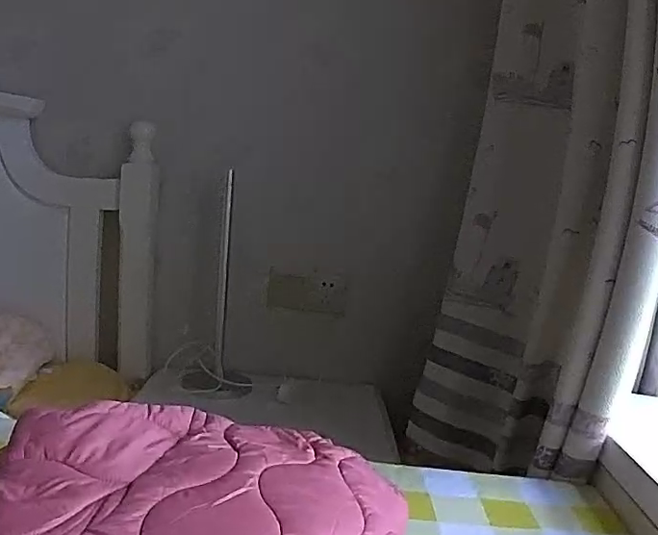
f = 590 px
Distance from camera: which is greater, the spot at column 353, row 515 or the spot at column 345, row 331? The spot at column 345, row 331
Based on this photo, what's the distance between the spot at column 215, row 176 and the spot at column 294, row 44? 0.35m
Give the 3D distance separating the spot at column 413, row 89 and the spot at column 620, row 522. 0.99m
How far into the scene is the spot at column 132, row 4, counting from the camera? 1.26m
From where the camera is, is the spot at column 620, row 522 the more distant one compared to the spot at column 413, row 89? Nope
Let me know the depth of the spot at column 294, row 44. 1.28m
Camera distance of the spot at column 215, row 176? 1.32m
